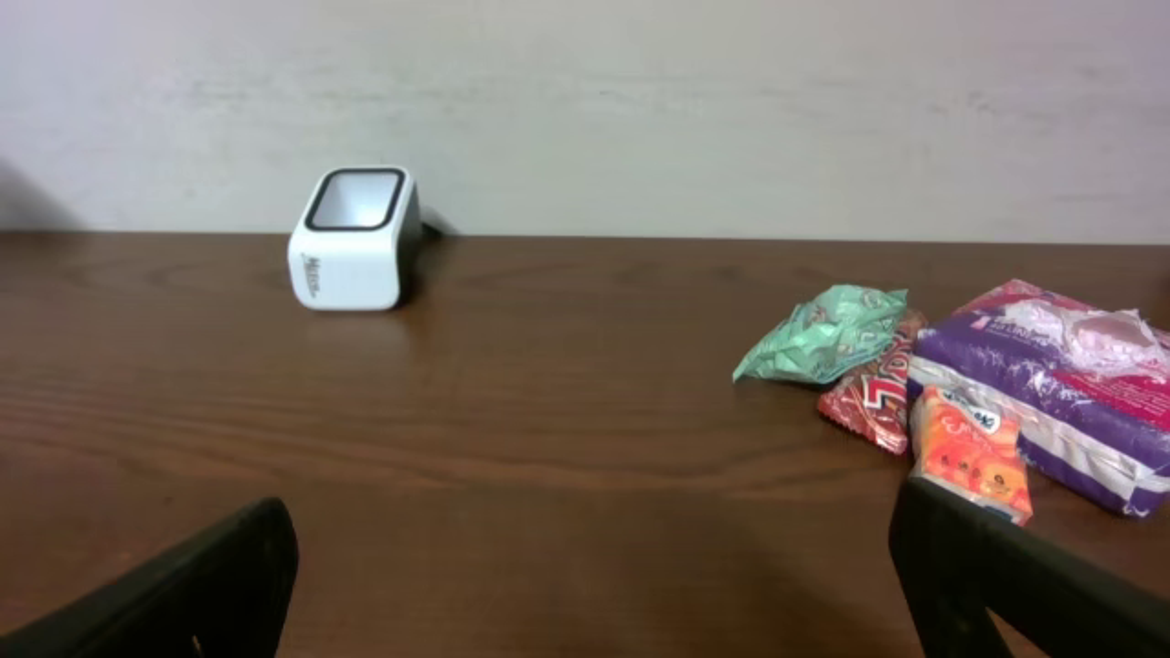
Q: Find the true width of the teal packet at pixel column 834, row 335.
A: 5.3cm wide.
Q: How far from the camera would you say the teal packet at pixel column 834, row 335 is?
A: Roughly 37.5cm.
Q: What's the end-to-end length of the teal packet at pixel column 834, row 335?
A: Approximately 12.1cm.
